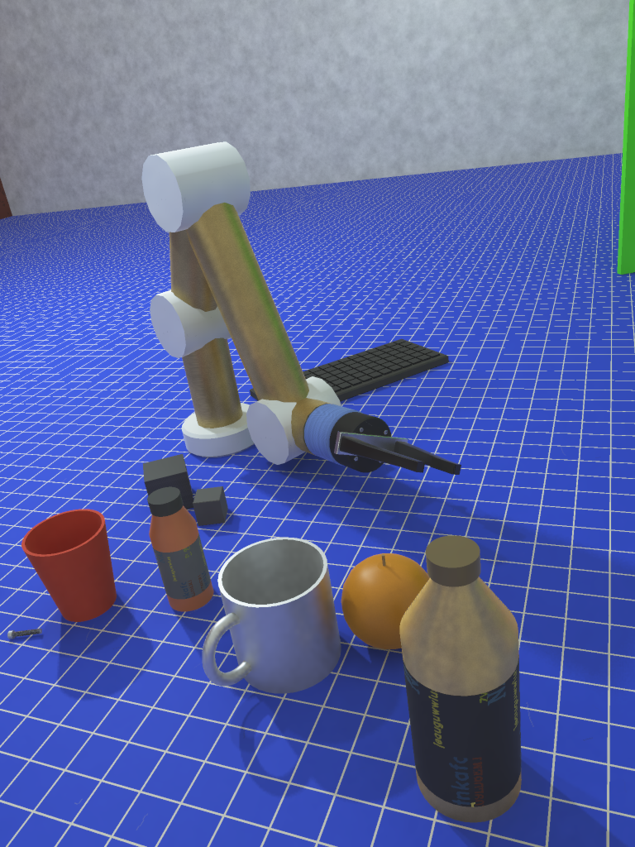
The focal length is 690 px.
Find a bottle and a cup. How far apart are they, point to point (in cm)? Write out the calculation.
Bottle: pixel (179, 551), depth: about 62.9 cm
Cup: pixel (76, 567), depth: about 63.3 cm
Gap across the image: about 9.6 cm
Depth gap = 63.3 - 62.9 = 0.4 cm
Distance = sqrt(gap across the image^2 + depth gap^2) = sqrt(9.6^2 + 0.4^2) = 9.6 cm
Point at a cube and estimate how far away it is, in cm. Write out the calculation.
Position in the image: (210, 505)
Opposite edges: (208, 488), (212, 524)
Size in pixels = sqrt((212 - 208)^2 + (524 - 488)^2) = 36 px
Physical size: about 4.2 cm
Depth = focal length * physical size / size in pixels = 690 * 4.2 / 36 = 80.5 cm
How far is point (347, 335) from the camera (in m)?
1.33
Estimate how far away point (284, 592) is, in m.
0.61
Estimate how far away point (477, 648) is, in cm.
38.1
